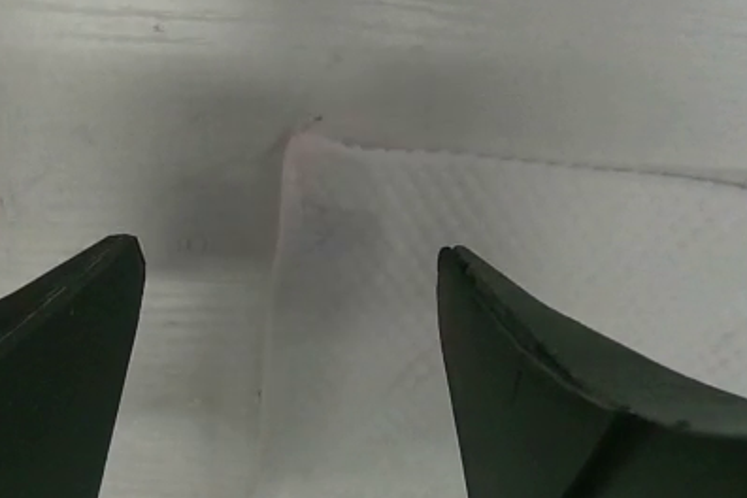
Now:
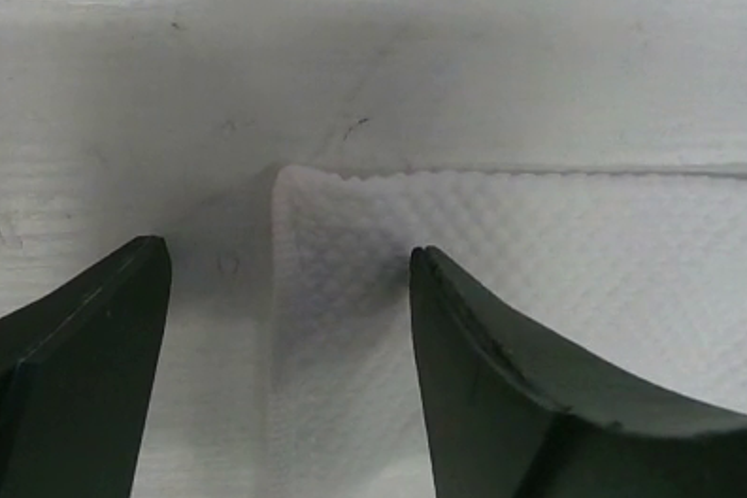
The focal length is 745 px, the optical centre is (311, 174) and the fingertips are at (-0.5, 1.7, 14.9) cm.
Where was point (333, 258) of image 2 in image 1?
[335, 218]
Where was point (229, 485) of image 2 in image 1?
[219, 437]
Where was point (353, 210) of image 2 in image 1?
[356, 175]
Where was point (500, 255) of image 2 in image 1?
[488, 230]
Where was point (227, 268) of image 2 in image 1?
[227, 231]
